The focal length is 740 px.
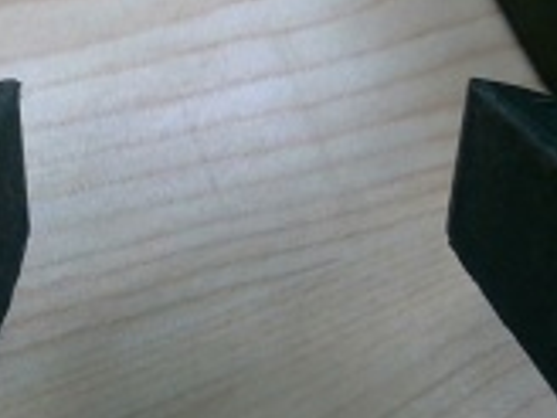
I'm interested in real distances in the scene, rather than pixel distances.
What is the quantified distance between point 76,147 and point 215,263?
1.30 inches

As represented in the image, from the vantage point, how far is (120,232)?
126 millimetres

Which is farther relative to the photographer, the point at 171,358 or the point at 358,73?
the point at 358,73

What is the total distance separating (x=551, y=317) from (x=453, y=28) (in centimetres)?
7.9

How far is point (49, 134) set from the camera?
13.1 centimetres

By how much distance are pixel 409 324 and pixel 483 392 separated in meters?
0.01

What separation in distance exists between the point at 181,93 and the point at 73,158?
24mm

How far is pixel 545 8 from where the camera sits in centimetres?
14.0

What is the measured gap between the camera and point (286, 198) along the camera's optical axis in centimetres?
13.3

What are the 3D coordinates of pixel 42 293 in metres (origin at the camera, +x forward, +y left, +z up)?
(0.121, 0.040, -0.014)

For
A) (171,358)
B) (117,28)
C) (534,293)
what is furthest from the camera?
(117,28)

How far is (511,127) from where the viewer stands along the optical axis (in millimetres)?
94

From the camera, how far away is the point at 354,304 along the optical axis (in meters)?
0.13

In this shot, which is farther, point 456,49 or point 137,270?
point 456,49

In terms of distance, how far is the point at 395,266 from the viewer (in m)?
0.13

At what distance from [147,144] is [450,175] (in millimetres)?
55

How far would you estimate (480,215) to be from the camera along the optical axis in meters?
0.10

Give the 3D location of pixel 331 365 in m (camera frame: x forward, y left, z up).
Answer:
(0.124, -0.008, -0.025)

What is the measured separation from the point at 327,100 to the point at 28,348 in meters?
0.07

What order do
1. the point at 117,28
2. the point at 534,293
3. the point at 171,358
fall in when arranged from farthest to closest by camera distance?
the point at 117,28 > the point at 171,358 > the point at 534,293

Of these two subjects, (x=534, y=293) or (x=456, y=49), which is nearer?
(x=534, y=293)

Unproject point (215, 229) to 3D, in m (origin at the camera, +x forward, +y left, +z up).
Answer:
(0.129, 0.011, -0.003)

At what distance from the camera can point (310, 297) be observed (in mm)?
127
